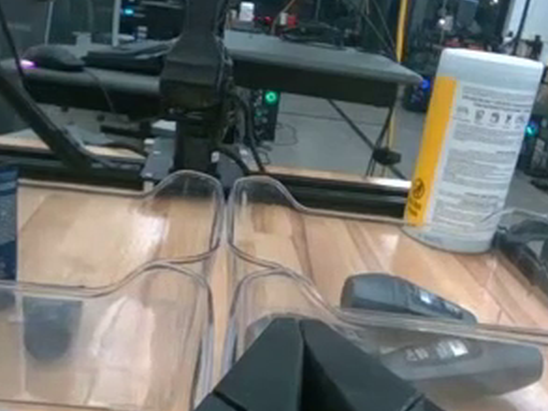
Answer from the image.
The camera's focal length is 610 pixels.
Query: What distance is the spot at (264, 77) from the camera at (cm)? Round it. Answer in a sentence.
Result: I'd say 111 cm.
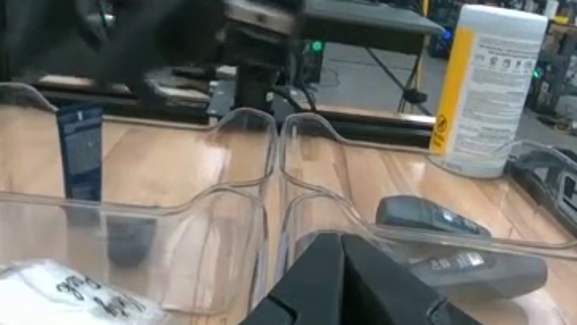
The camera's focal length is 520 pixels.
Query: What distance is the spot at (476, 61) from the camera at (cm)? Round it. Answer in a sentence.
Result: I'd say 64 cm.
